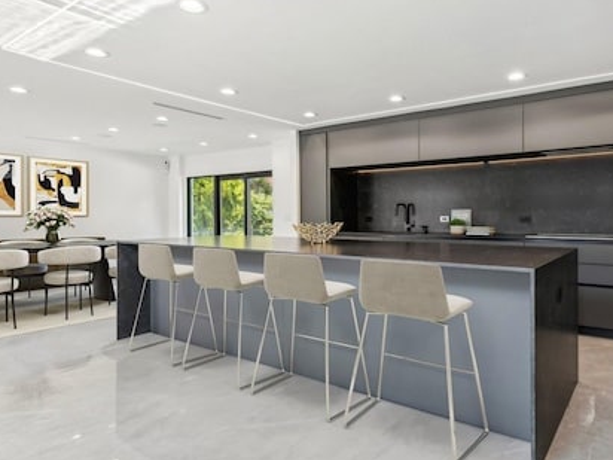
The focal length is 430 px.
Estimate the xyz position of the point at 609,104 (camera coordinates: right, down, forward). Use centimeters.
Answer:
(276, -114, 363)

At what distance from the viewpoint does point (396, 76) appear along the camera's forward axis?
3.74m

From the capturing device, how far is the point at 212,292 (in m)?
3.85

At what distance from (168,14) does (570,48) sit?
9.12ft

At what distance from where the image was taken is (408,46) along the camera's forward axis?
305 cm

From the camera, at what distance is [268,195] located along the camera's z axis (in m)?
8.00

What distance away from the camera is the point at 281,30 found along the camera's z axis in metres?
2.84

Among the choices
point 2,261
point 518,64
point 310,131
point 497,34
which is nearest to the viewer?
point 497,34

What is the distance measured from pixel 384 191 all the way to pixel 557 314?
3.75 metres

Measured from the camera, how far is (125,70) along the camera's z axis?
375cm

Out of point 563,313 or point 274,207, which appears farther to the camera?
point 274,207

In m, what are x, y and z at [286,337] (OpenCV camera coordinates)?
(-0.13, 0.79, 3.26)

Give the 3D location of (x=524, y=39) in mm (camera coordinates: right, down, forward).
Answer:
(1520, -1327, 2804)

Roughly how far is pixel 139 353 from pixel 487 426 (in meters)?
2.83

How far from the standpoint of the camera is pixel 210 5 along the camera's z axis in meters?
2.52

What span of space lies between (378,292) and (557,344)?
3.36ft

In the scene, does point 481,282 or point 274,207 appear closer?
point 481,282

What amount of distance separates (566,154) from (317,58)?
109 inches

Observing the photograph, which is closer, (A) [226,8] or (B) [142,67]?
(A) [226,8]

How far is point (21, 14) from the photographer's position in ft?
9.00

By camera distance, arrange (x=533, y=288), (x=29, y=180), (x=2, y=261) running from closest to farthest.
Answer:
(x=533, y=288) < (x=2, y=261) < (x=29, y=180)

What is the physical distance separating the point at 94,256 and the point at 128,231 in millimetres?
3423

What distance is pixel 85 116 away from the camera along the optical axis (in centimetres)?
555
